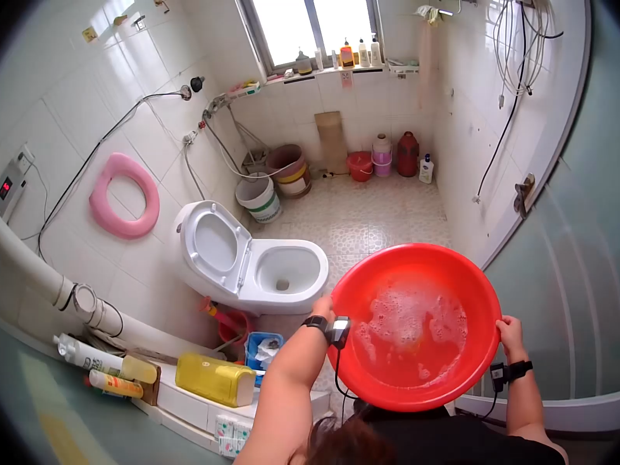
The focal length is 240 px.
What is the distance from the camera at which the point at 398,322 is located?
25.11 inches

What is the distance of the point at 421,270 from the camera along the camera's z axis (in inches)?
27.02

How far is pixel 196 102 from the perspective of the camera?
51.23 inches

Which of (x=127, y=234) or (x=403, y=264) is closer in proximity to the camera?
(x=403, y=264)

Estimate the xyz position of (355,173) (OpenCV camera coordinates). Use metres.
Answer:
(0.376, -0.494, 1.920)

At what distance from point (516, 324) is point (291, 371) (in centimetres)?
51.2

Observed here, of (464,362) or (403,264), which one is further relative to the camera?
(403,264)

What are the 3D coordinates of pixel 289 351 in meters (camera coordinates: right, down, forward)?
(-0.037, 0.200, 0.365)

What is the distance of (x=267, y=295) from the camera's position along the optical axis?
1.222 meters

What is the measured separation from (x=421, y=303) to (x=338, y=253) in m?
0.997

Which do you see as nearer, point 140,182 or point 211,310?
point 140,182

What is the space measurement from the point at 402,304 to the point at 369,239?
993mm

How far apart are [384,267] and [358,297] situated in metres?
0.124

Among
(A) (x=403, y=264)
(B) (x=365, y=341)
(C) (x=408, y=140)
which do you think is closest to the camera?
(B) (x=365, y=341)

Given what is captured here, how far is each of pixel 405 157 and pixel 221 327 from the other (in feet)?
5.996

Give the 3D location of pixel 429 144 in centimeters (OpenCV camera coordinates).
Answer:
(94.3, -69.8, 161.9)

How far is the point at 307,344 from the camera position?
385 millimetres

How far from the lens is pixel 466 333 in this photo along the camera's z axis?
557 millimetres

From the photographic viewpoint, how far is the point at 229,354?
1.437 meters

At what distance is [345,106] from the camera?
1609 millimetres

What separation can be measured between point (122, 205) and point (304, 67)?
1.457m

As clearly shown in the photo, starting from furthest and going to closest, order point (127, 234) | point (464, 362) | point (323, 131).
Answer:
point (323, 131) → point (127, 234) → point (464, 362)

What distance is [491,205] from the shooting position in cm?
85.2
